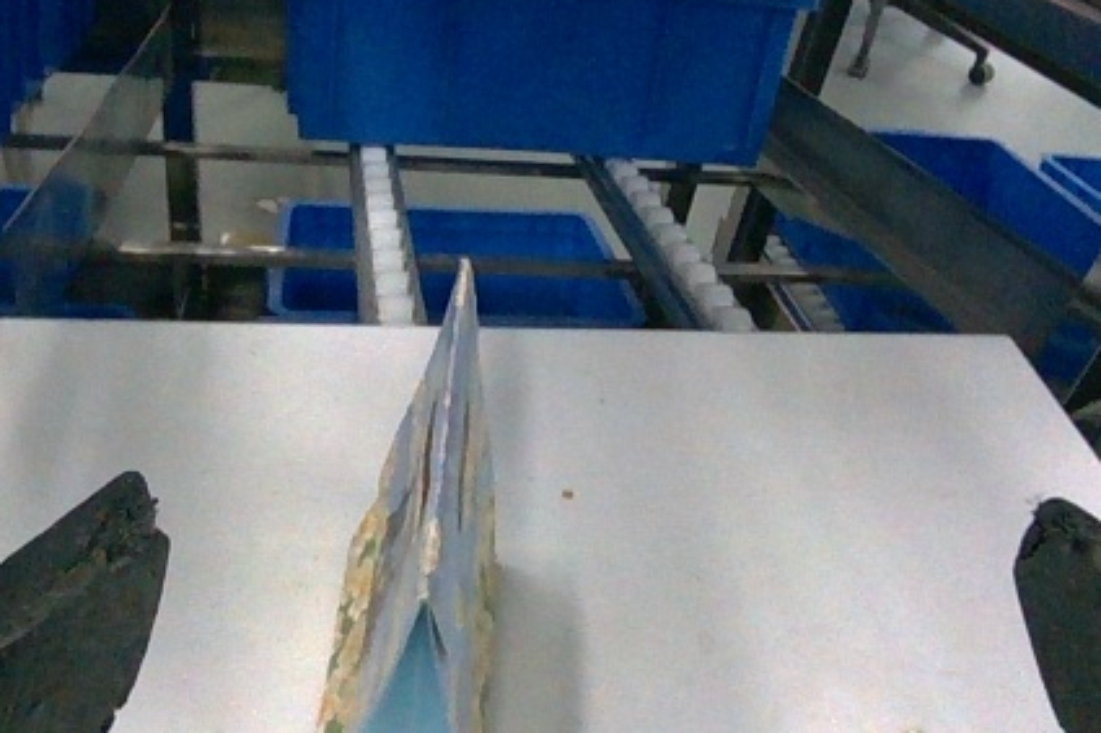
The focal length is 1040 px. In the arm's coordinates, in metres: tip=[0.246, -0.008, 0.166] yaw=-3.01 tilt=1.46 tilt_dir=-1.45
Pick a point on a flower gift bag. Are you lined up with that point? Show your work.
Flower gift bag: at (415, 628)
Spot straight below the gripper: below the picture
Gap right in the picture ~ -0.014 m
Gap up in the picture ~ 0.074 m
Picture right, in the arm's axes = (cos(yaw), sin(yaw)) = (cos(-3.01), sin(-3.01)) = (-0.991, -0.131)
Picture up, in the arm's axes = (-sin(yaw), cos(yaw)) = (0.131, -0.991)
Move = gap right * picture right + gap up * picture up = -0.014 * (-0.991, -0.131) + 0.074 * (0.131, -0.991) = (0.024, -0.071) m
New position = tip + move = (0.246, -0.008) + (0.024, -0.071) = (0.270, -0.079) m
Length of the move = sqrt(0.024**2 + (-0.071)**2) = 0.075 m
Lined up (within 0.02 m)? 0.075 >= 0.02, so no
